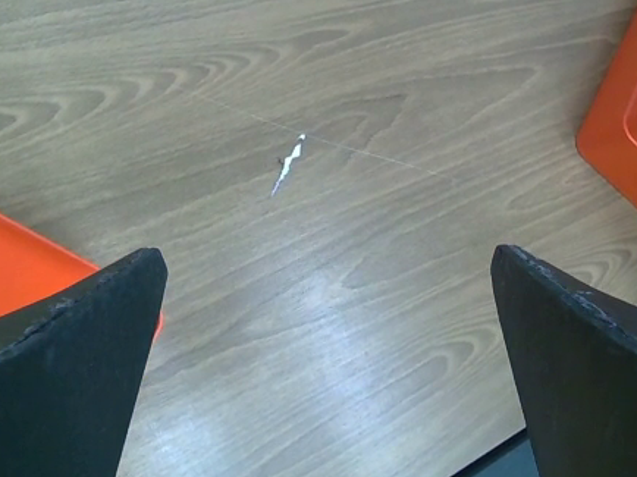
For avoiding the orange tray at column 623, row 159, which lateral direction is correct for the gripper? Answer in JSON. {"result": "left"}
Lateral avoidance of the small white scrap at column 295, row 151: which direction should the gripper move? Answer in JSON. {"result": "right"}
